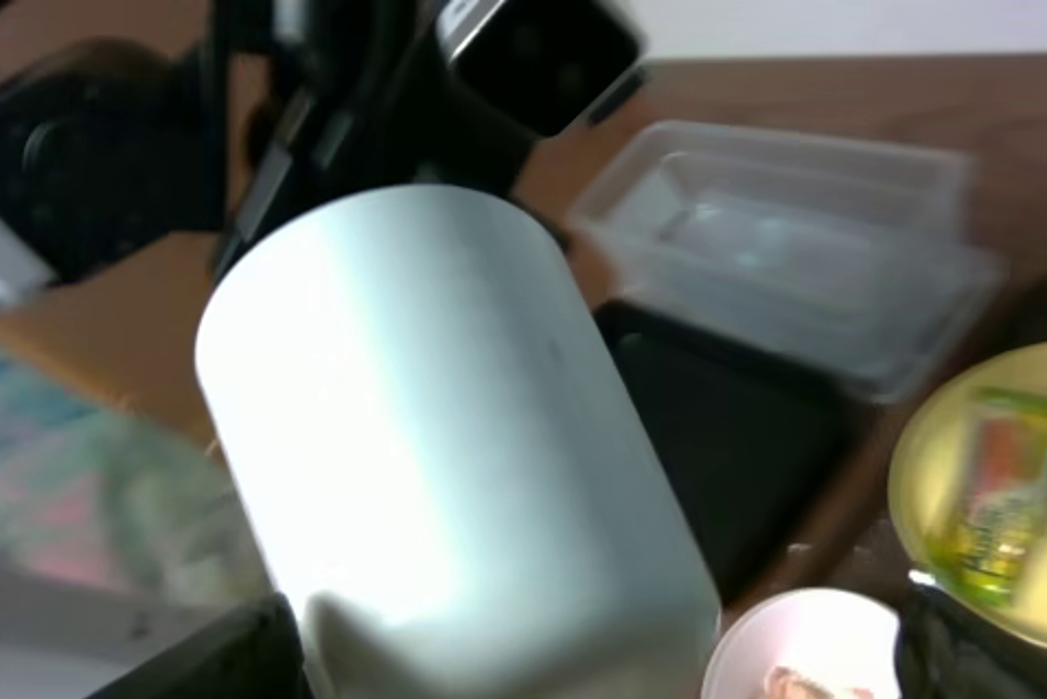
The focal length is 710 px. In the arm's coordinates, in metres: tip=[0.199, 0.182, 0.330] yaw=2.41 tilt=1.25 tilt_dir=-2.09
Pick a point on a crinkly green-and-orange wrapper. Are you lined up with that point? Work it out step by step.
Crinkly green-and-orange wrapper: at (1019, 430)
Where the gripper would land if lowered straight down: (581, 651)
Offset right in the image ≈ 0.096 m
Offset up in the image ≈ 0.226 m
Image right, in the arm's axes = (cos(yaw), sin(yaw)) = (cos(2.41), sin(2.41)) = (-0.744, 0.668)
Image up, in the arm's axes = (-sin(yaw), cos(yaw)) = (-0.668, -0.744)
Move = offset right × image right + offset up × image up = 0.096 × (-0.744, 0.668) + 0.226 × (-0.668, -0.744) = (-0.222, -0.104) m
New position = tip + move = (0.199, 0.182) + (-0.222, -0.104) = (-0.023, 0.078) m
Distance to move = √((-0.222)² + (-0.104)²) = 0.245 m
Lined up (within 0.02 m)? 0.245 ≥ 0.02, so no
